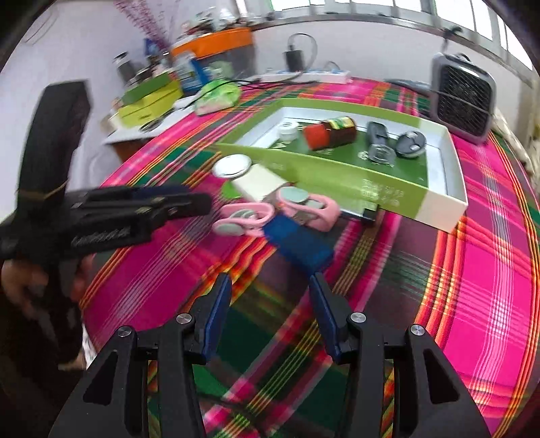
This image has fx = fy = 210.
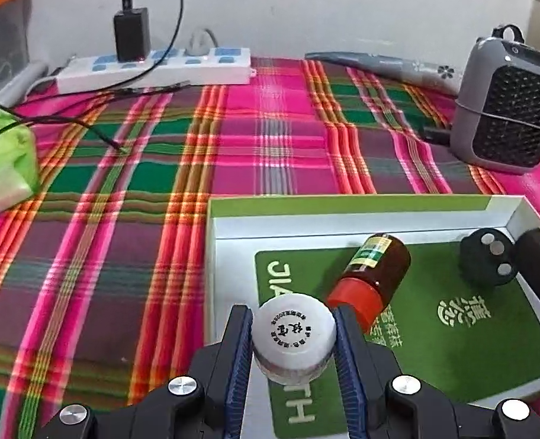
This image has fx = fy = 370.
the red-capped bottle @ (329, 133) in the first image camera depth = 19.9 centimetres.
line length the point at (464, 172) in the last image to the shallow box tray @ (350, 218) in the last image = 16.5 centimetres.
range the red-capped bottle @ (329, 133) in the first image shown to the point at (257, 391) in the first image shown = 23.4 centimetres.
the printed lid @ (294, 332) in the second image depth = 10.6 centimetres.
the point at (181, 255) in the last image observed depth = 22.7 centimetres.
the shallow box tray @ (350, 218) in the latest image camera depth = 23.4 centimetres.
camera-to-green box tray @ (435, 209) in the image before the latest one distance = 11.9 centimetres.
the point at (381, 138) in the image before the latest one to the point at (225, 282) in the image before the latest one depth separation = 7.5 centimetres.
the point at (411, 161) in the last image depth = 32.3 centimetres.
